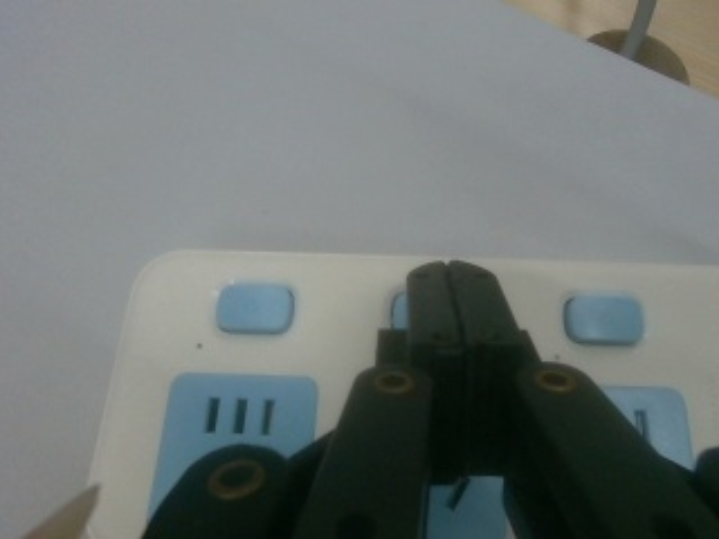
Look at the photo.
**Question:** Is distance camera to pixel (241, 322) smaller than 25 cm? Yes or no?
**Answer:** Yes

**Question:** Need the closer of pixel (219, 427) and pixel (654, 185) to the camera.
**Answer:** Looking at pixel (219, 427) and pixel (654, 185), the camera sits closer to pixel (219, 427).

**Question:** Depth to pixel (212, 97), please.
**Answer:** From the lens, pixel (212, 97) is about 18.0 cm away.

**Question:** Say the depth of pixel (508, 133).
**Answer:** The distance between the lens and pixel (508, 133) is 16.7 cm.

**Question:** depth from camera for pixel (189, 95)
**Answer:** Pixel (189, 95) appears at a camera distance of 18.1 cm.

**Question:** How much distance separates the camera from pixel (122, 201)?
**Answer:** The depth at pixel (122, 201) is 16.8 cm.

